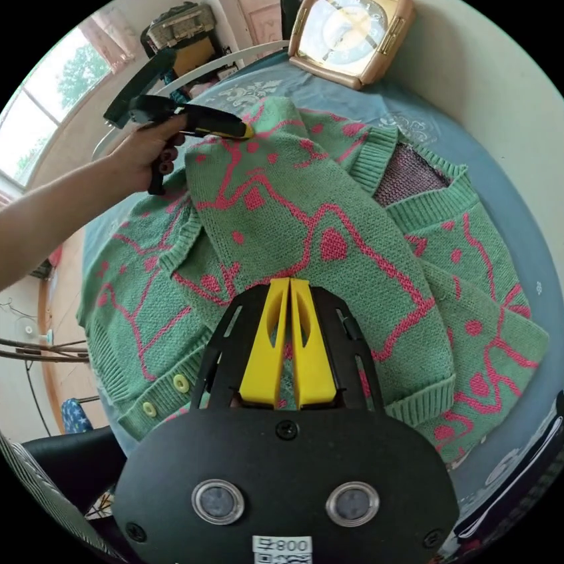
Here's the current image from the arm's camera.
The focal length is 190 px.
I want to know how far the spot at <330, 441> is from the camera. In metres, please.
0.04 metres
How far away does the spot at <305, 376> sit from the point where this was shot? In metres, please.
0.07 metres
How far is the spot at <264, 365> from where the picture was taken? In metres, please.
0.07 metres
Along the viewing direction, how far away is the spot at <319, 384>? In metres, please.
0.06 metres
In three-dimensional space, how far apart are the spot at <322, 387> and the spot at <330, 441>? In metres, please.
0.02 metres
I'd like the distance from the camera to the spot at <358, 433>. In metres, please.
0.04 metres
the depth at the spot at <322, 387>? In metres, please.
0.06 metres
